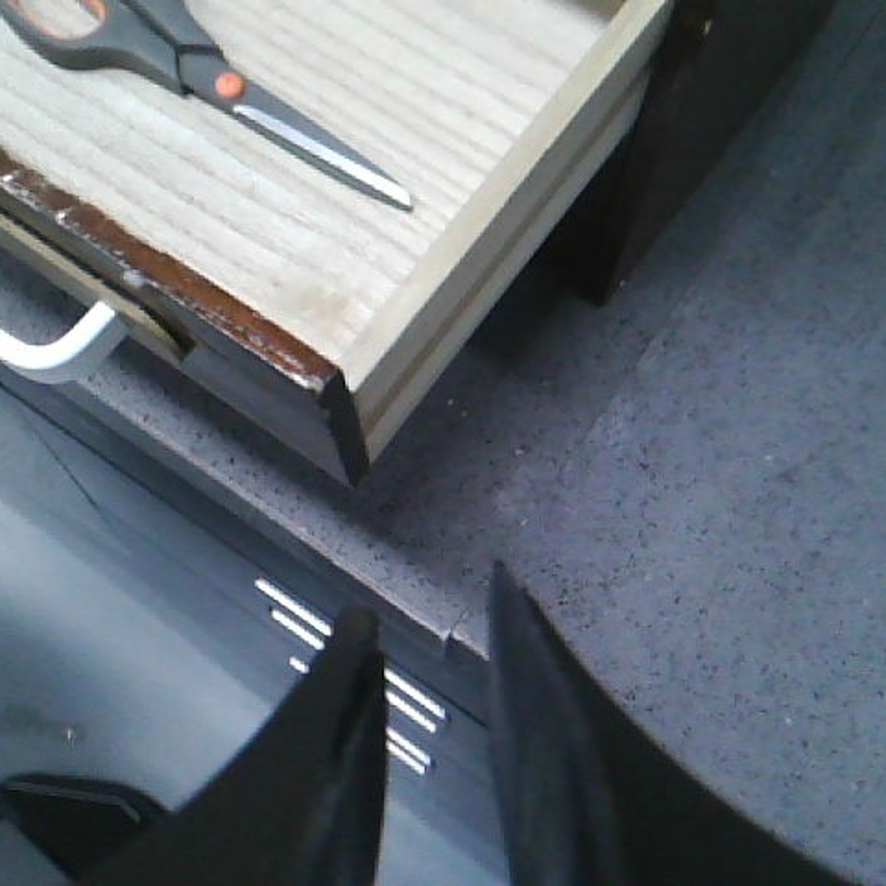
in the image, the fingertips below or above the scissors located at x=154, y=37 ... Below
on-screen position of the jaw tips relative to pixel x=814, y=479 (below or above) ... Below
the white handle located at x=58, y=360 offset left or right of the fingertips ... Left by 109 millimetres
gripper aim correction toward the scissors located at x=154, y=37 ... Left by 103 millimetres / up by 85 millimetres
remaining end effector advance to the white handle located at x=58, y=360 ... 152 millimetres
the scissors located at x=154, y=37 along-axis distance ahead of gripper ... 262 millimetres
